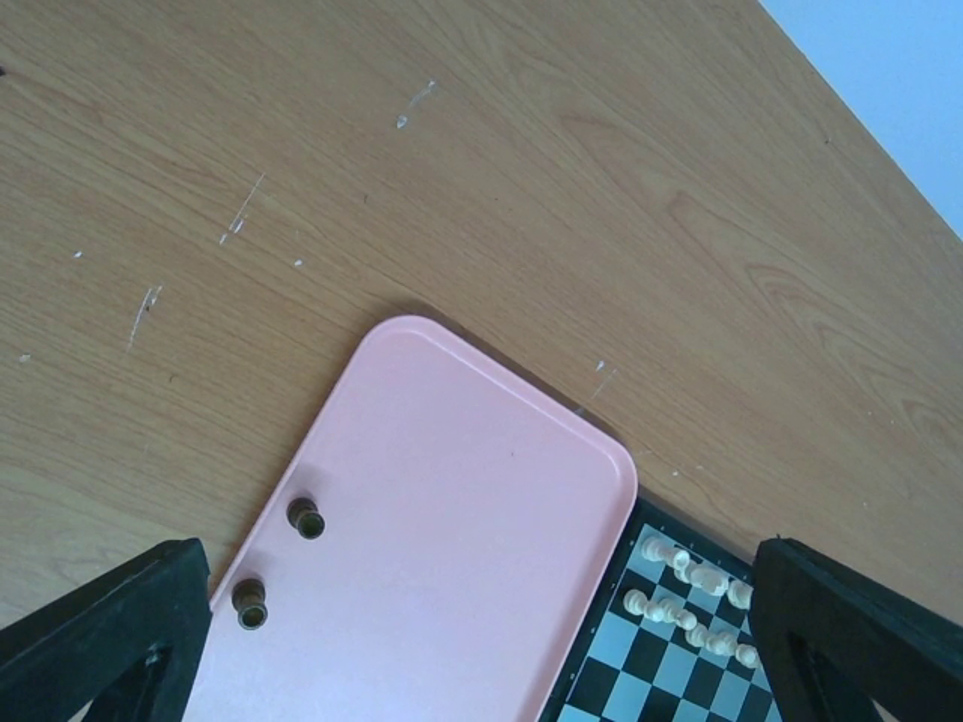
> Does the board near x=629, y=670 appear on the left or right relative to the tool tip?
Right.
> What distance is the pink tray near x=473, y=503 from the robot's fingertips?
About 27.8 cm.
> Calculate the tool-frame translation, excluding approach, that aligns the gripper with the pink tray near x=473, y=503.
0.4 cm left; 16.2 cm down.
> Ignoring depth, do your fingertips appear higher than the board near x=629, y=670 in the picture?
Yes.
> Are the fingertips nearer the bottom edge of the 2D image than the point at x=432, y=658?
No.
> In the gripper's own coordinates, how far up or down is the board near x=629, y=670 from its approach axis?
29.0 cm down.
